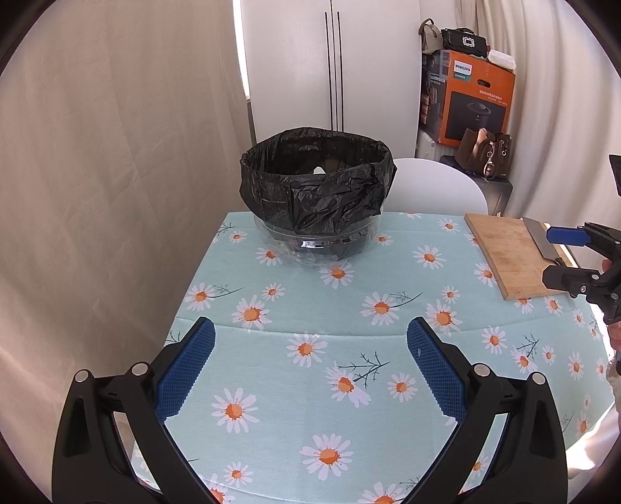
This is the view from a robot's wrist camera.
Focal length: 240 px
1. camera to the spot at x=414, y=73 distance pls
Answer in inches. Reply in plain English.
Its depth is about 38.1 inches.
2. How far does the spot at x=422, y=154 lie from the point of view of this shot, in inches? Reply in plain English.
Around 49.5 inches.
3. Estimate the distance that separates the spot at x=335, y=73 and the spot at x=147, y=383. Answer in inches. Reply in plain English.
56.3 inches or so.
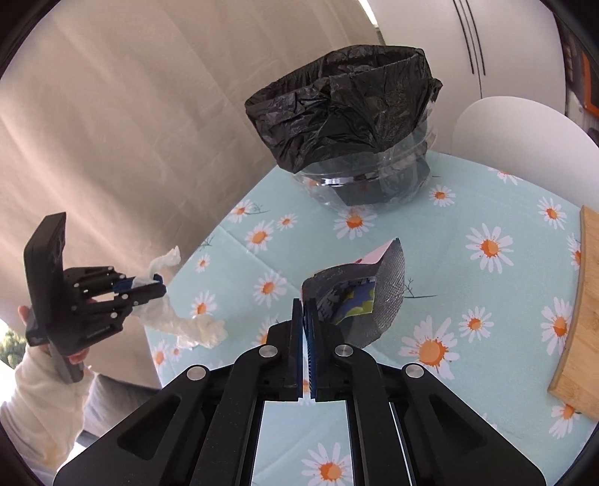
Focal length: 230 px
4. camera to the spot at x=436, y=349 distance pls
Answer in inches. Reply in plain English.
Its depth is about 6.8 inches.
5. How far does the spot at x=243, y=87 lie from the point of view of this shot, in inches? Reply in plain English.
Around 21.8 inches.
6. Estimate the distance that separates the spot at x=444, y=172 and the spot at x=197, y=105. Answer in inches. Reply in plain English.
23.9 inches or so.
